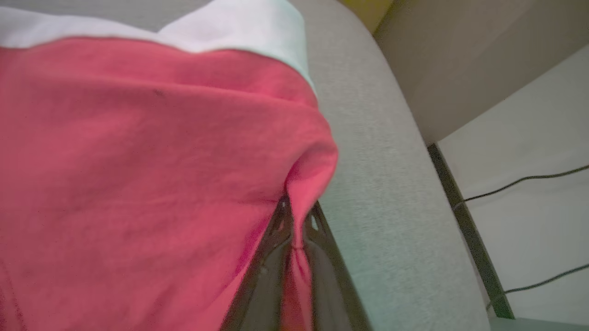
The distance between the lens and the spot at pixel (147,16) is 189 millimetres.
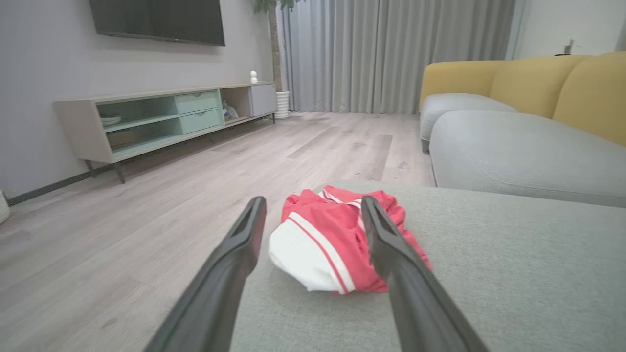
The distance between the lens and the garment at (338,242) is 244 millimetres.
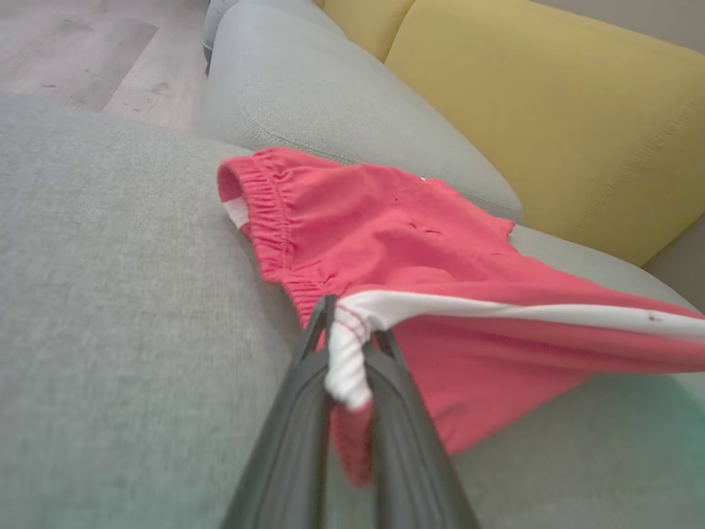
The distance between the lens and the yellow back cushion at (575,111) is 686 millimetres.
